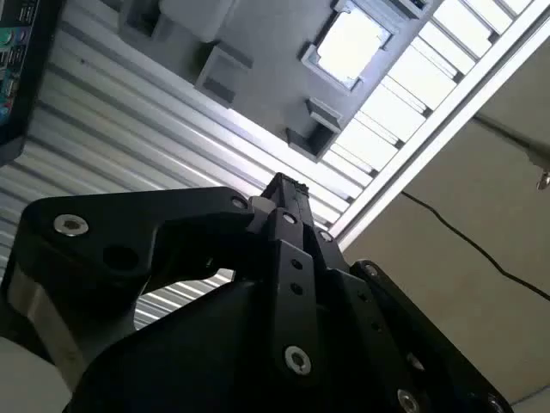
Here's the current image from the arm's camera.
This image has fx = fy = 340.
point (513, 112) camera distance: 114.9 centimetres
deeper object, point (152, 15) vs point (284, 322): Point (152, 15)
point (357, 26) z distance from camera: 27.5 centimetres
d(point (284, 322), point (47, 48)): 33.5 centimetres
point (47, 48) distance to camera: 28.9 centimetres
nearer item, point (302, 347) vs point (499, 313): Point (302, 347)
